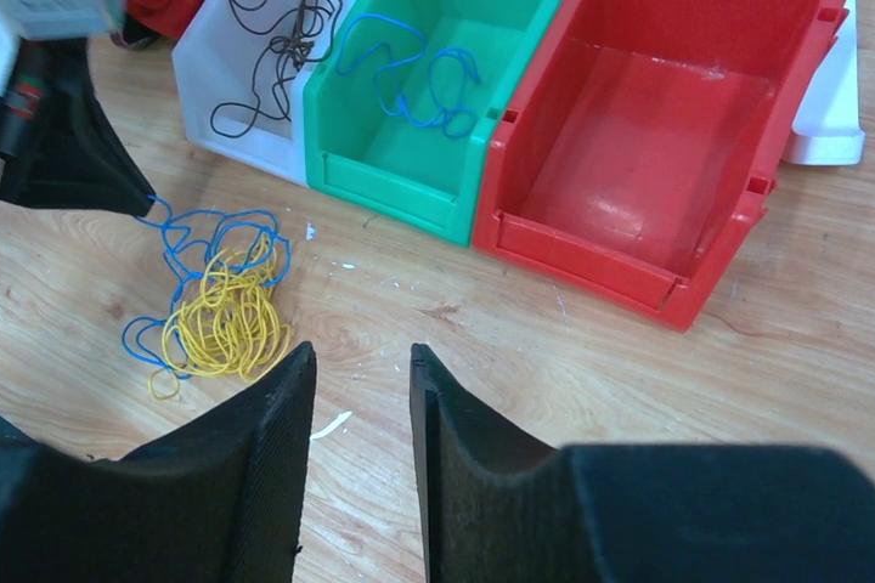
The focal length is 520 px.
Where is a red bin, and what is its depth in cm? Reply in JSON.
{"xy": [638, 139], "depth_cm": 31.8}
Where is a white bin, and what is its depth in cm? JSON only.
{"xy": [216, 51], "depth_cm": 38.0}
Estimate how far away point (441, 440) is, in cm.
8.2
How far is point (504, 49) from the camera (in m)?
0.367
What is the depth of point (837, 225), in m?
0.273
